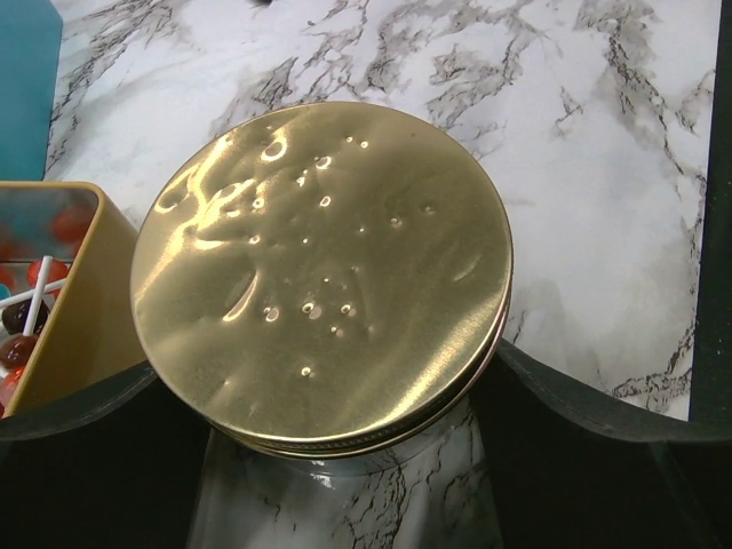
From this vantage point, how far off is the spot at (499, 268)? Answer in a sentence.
It's roughly 0.086 m from the lens.

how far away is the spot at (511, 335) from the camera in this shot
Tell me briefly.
Somewhere near 0.154 m.

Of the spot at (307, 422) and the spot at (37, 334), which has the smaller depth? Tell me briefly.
Should be the spot at (307, 422).

